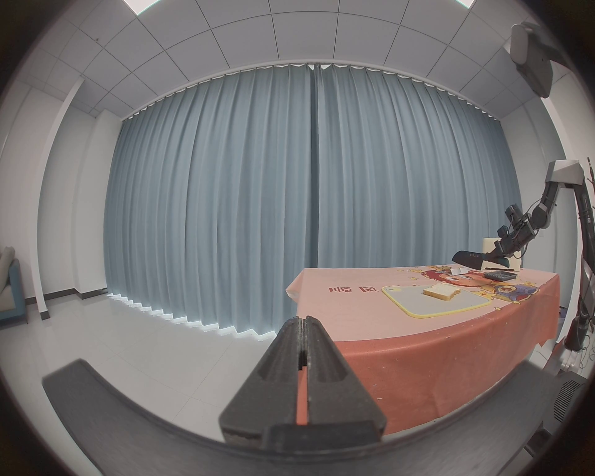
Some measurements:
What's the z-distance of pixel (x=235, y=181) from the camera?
1.30 m

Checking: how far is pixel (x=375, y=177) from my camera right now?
1.24 m

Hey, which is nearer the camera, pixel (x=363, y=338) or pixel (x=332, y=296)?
Pixel (x=363, y=338)

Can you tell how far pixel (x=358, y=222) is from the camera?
1.27 m

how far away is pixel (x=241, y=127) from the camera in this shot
1.29 m

